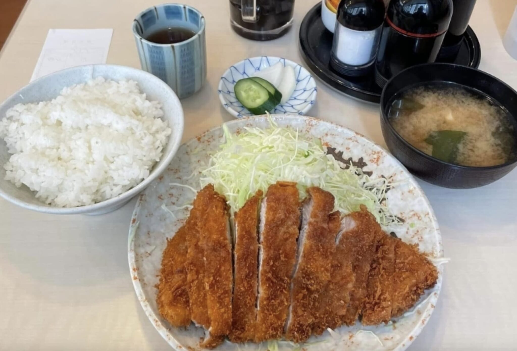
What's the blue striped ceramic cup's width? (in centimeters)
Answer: 6.2 cm
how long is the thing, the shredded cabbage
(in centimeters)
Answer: 14.6 cm
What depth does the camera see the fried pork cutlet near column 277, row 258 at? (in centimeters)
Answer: 42.0 cm
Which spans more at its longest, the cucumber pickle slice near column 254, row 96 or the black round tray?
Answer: The black round tray
